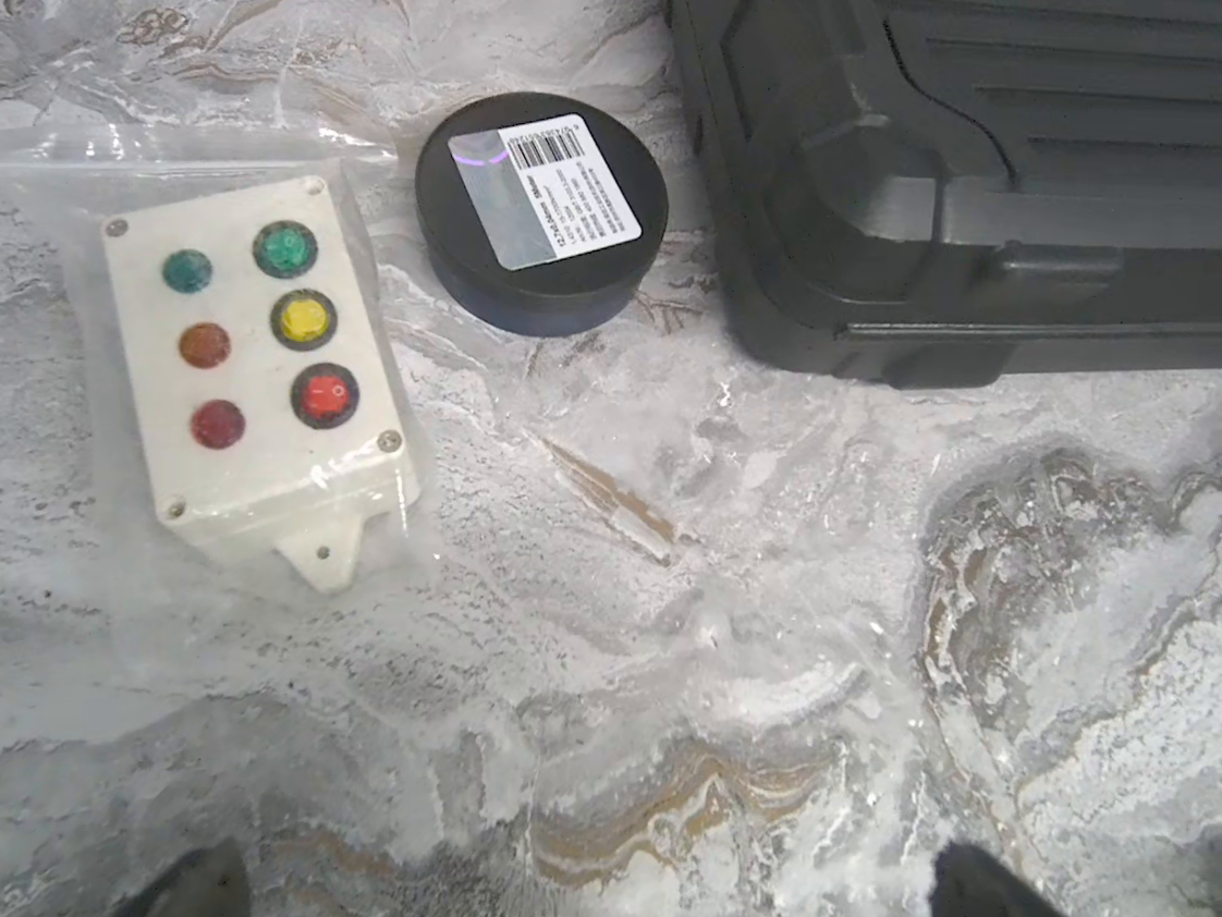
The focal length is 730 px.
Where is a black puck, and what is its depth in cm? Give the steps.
Position in the image: (544, 206)
Edge pixels: (418, 214), (667, 214)
Apparent size = 667 - 418 = 249 px
True size: about 8.0 cm
Depth = focal length * true size / apparent size = 730 * 8.0 / 249 = 23.5 cm
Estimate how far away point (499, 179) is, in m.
0.238
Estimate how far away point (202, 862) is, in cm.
8.8
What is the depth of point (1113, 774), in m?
0.209
